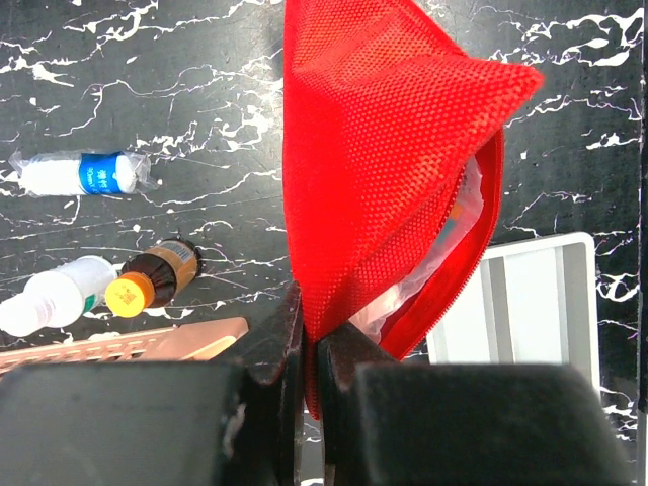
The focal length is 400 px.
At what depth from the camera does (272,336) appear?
0.095 metres

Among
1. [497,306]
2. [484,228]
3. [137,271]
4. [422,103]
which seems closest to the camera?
[422,103]

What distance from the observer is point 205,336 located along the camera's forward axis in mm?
347

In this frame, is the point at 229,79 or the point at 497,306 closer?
the point at 229,79

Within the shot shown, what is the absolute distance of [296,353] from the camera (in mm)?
83

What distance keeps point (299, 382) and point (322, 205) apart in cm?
4.1

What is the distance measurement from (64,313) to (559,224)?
0.419 meters

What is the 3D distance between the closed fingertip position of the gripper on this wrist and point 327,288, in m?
0.057

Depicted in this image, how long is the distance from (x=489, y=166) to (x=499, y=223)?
0.760 feet

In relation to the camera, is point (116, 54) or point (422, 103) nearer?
point (422, 103)

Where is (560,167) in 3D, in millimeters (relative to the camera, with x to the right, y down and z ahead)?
(209, -67, 338)

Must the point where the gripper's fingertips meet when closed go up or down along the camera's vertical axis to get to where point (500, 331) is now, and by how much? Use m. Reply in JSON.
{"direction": "down", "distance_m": 0.061}

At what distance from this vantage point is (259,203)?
0.353m

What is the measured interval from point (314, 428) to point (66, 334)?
26.5 centimetres

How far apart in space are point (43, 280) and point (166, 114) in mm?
165

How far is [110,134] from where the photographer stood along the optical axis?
1.125 feet

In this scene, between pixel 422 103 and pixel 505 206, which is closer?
pixel 422 103

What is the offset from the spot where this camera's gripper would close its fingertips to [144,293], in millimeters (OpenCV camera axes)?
(-117, 14, 123)

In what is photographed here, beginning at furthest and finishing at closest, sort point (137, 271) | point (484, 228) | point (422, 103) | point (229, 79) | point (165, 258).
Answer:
1. point (229, 79)
2. point (165, 258)
3. point (137, 271)
4. point (484, 228)
5. point (422, 103)

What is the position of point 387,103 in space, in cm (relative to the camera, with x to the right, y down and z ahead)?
(1.5, -3.0, 8.5)

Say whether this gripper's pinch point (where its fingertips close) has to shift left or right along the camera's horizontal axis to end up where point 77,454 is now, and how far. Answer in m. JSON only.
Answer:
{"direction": "left", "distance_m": 0.016}

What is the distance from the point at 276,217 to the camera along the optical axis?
1.165 ft

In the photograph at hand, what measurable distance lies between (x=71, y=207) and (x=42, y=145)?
0.058 meters

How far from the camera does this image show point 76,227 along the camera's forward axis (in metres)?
0.363

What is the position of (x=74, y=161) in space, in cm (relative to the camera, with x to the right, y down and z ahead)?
(-20.1, -7.0, 32.6)

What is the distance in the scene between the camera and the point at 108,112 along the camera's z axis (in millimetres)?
339

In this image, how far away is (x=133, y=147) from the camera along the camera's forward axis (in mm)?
345
